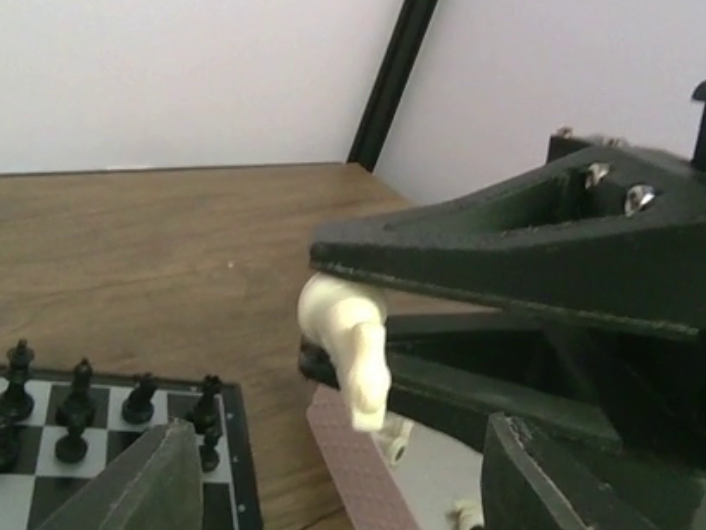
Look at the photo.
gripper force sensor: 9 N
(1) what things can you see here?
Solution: a chessboard with black pieces, a cream-white piece held in a black gripper, a pinkish container with pale pieces in it, and a wooden tabletop.
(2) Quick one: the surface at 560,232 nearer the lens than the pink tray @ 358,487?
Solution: yes
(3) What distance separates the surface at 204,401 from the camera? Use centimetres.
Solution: 38.4
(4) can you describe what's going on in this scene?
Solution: a black gripper is holding a cream-white chess piece above a brown wooden table. part of a chessboard with black pieces is at the lower left, and a pinkish container with more pale pieces sits below the gripper. the background is plain pale walls with a dark strip running up between them.
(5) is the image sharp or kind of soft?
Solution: a bit soft and grainy
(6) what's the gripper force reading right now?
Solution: 9 N
